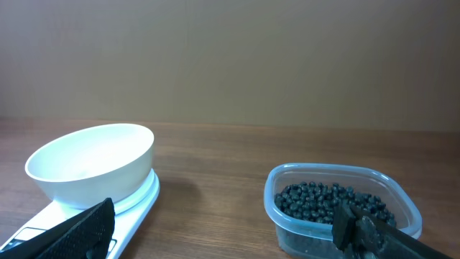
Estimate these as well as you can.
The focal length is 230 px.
the on-screen vertical direction for getting the bowl at (x=90, y=166) to the scale at (x=133, y=207) is down
To line up with the bowl at (x=90, y=166), the gripper should sidestep left.
To sit at the horizontal centre of the frame, the scale at (x=133, y=207) should move right.
